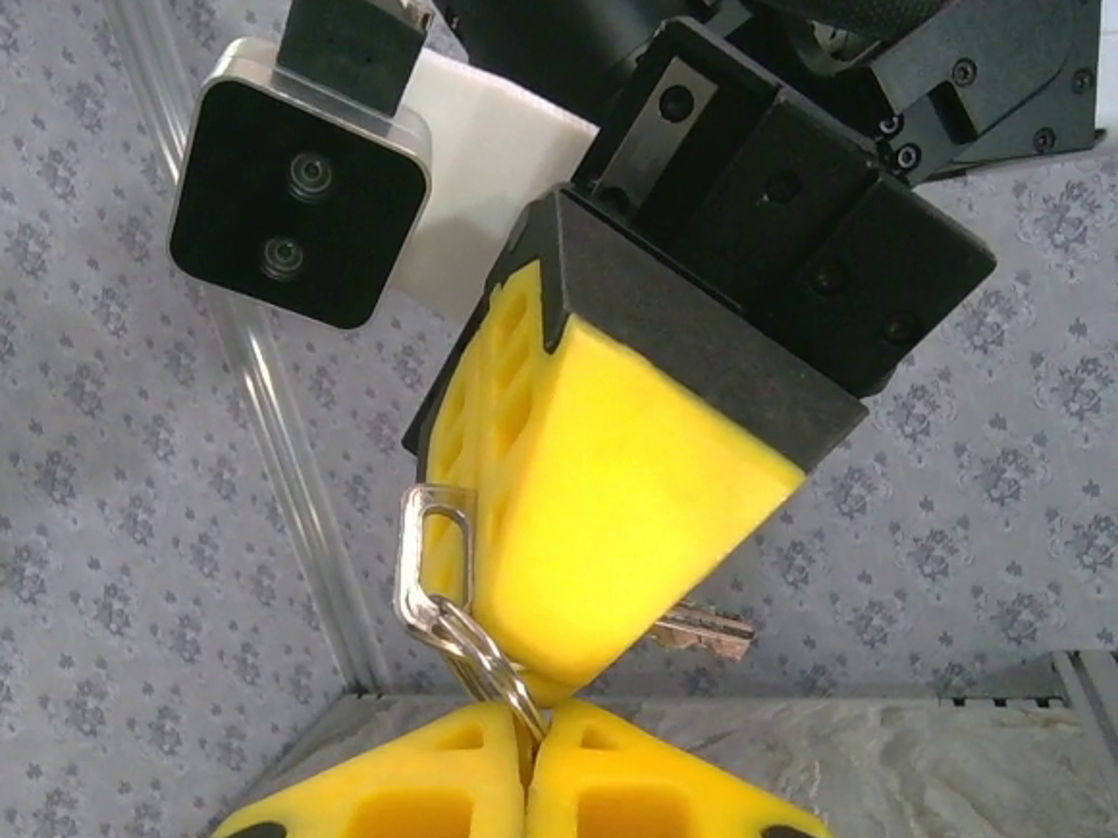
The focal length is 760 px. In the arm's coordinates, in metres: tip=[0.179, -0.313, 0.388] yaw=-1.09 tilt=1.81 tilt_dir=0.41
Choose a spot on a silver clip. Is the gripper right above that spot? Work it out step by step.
Silver clip: pixel (411, 563)
Where the gripper would land: (521, 748)
Gap right in the picture ≈ -0.006 m
Gap up in the picture ≈ -0.003 m
Picture right, in the arm's axes = (cos(yaw), sin(yaw)) = (cos(-1.09), sin(-1.09)) = (0.462, -0.887)
Picture up, in the arm's axes = (-sin(yaw), cos(yaw)) = (0.887, 0.462)
Move = gap right × picture right + gap up × picture up = -0.006 × (0.462, -0.887) + (-0.003) × (0.887, 0.462) = (-0.005, 0.004) m
New position = tip + move = (0.179, -0.313) + (-0.005, 0.004) = (0.174, -0.309) m
Length of the move = √((-0.005)² + 0.004²) = 0.006 m
Lined up (within 0.02 m)? 0.006 < 0.02, so yes
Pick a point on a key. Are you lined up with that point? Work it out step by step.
Key: pixel (710, 628)
Where the gripper would land: (521, 748)
Gap right in the picture ≈ 0.027 m
Gap up in the picture ≈ 0.011 m
Picture right, in the arm's axes = (cos(yaw), sin(yaw)) = (cos(-1.09), sin(-1.09)) = (0.462, -0.887)
Picture up, in the arm's axes = (-sin(yaw), cos(yaw)) = (0.887, 0.462)
Move = gap right × picture right + gap up × picture up = 0.027 × (0.462, -0.887) + 0.011 × (0.887, 0.462) = (0.022, -0.019) m
New position = tip + move = (0.179, -0.313) + (0.022, -0.019) = (0.201, -0.332) m
Length of the move = √(0.022² + (-0.019)²) = 0.029 m
Lined up (within 0.02 m)? 0.029 ≥ 0.02, so no
